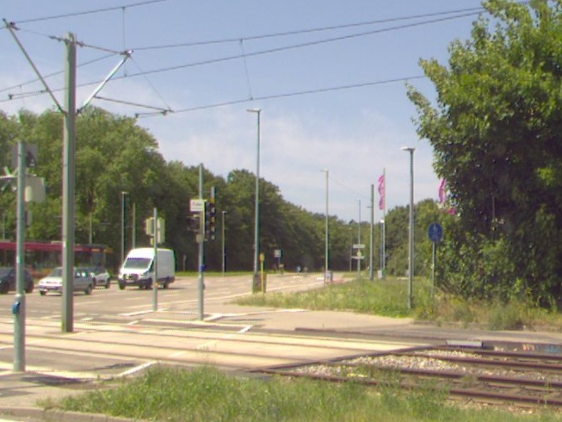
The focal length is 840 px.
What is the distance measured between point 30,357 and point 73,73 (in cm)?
905

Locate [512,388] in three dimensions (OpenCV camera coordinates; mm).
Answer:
(3471, 2570, 12227)

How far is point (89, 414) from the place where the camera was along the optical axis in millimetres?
9019

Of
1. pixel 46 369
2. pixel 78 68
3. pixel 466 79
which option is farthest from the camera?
pixel 466 79

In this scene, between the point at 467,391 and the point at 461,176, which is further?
the point at 461,176

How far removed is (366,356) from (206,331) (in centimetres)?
754

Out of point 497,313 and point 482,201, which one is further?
point 482,201

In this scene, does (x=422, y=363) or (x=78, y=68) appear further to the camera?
(x=78, y=68)

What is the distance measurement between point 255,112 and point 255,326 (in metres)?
19.7

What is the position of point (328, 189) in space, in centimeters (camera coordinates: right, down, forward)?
(383, -161, 6629)

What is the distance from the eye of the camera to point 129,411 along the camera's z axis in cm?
880

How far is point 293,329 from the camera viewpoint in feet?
72.9

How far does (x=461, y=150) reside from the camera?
26194mm

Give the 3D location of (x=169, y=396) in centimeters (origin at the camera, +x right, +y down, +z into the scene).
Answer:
(-112, 187, 907)

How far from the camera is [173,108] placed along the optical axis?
82.4 ft

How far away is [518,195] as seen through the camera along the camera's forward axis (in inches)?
949

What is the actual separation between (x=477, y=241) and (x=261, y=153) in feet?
54.5

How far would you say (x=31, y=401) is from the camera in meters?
10.2

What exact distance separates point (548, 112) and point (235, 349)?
10.9m

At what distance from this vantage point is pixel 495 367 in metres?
14.8

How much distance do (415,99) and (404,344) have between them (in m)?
11.0

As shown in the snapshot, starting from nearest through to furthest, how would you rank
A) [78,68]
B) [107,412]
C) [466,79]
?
1. [107,412]
2. [78,68]
3. [466,79]

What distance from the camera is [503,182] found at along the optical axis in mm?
25887
